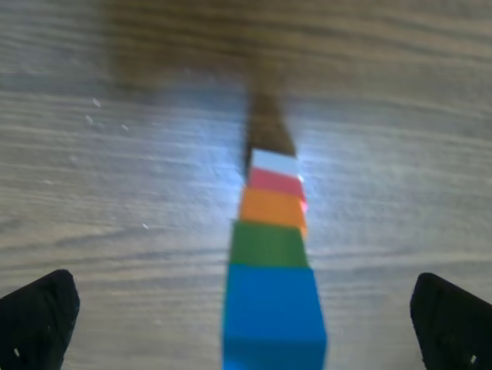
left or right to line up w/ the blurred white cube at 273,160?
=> Right
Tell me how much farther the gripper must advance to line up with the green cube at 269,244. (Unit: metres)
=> Approximately 0.024 metres
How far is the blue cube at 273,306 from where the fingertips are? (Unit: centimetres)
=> Approximately 0.9 centimetres
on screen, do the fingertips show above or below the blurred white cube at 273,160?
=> Below
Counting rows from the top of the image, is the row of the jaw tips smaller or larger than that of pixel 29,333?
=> Smaller
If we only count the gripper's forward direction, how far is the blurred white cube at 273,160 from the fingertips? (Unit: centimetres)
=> Approximately 10.1 centimetres
